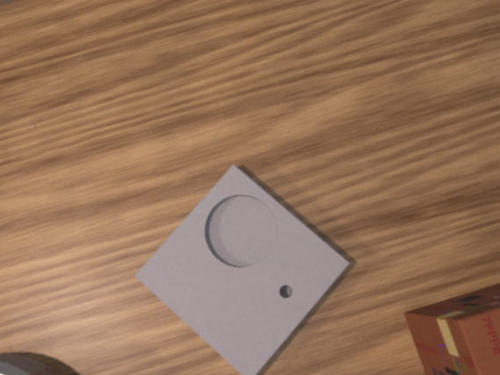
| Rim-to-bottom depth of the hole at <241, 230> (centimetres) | 0.5 cm |
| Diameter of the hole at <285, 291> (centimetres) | 0.6 cm |
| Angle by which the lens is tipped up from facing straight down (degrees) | 10° |
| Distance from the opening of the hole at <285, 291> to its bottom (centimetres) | 0.9 cm |
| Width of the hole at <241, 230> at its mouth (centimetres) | 3.7 cm |
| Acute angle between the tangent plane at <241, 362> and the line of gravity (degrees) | 90° |
